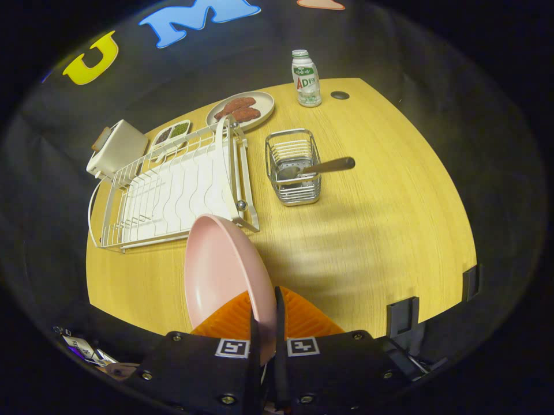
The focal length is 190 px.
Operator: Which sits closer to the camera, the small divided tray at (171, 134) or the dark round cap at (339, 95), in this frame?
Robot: the dark round cap
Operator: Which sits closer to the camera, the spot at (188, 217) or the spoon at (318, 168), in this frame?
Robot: the spoon at (318, 168)
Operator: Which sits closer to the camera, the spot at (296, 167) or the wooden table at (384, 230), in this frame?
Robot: the wooden table at (384, 230)
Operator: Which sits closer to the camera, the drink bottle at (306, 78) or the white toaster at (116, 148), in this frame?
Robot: the drink bottle
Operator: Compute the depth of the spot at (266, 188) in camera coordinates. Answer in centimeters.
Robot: 35.1 centimeters
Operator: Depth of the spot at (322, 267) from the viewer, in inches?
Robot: 10.2 inches
